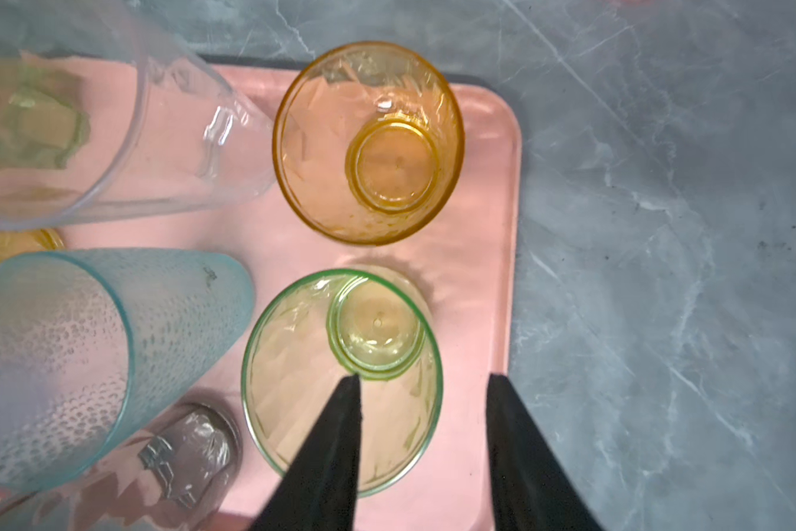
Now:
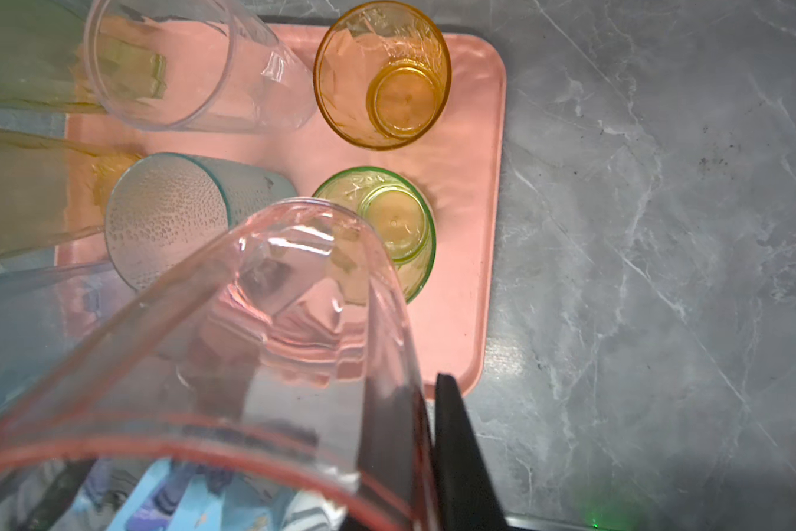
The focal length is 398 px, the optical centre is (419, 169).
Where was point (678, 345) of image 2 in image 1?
[746, 487]
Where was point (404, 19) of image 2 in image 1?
[398, 65]
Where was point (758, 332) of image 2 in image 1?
out of view
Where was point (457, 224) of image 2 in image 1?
[459, 323]
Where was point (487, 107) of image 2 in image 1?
[496, 174]
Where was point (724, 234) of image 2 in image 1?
[793, 338]
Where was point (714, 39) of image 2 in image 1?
[764, 98]
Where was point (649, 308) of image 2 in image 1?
[707, 435]
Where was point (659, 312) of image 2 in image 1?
[720, 441]
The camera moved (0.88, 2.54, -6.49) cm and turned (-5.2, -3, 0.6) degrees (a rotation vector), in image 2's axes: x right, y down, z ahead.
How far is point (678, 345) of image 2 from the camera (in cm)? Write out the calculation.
Same point in image 1: (746, 487)
Lens distortion: small, but non-square pixels can throw off triangulation
Estimated depth ≈ 29.9 cm
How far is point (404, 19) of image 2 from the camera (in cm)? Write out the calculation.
Same point in image 1: (398, 65)
Lens distortion: small, but non-square pixels can throw off triangulation
Estimated depth ≈ 24.6 cm
